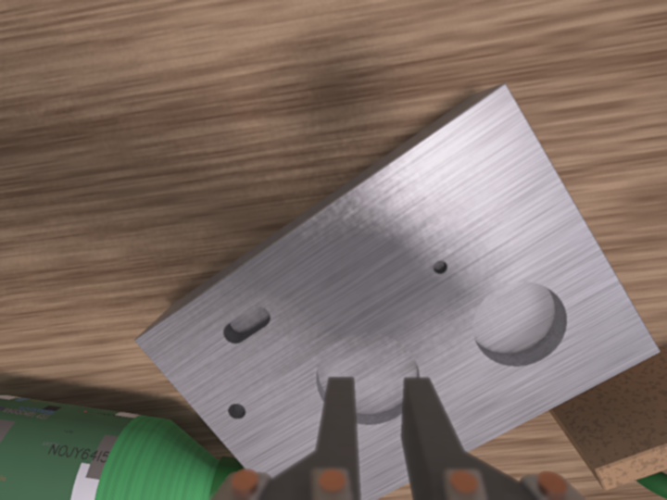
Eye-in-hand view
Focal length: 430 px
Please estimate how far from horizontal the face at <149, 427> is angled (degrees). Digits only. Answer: 83
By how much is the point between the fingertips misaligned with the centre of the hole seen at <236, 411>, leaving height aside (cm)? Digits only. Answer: 8
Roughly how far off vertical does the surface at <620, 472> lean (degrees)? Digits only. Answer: 90
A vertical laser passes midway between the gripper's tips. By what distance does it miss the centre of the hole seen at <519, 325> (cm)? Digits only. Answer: 6
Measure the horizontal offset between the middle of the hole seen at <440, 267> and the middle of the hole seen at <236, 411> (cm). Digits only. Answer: 11
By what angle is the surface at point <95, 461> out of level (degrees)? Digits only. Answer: 53
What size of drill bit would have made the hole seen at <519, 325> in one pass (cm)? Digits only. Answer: 4
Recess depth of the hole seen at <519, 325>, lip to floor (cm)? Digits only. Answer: 1
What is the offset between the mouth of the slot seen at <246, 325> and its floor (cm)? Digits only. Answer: 1
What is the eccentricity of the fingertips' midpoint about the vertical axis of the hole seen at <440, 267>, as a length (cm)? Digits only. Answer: 3
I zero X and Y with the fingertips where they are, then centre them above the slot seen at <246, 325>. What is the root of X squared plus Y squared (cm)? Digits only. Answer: 5
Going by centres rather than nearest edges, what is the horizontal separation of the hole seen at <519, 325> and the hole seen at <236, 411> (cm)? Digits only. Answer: 13
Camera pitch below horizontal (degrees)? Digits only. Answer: 75
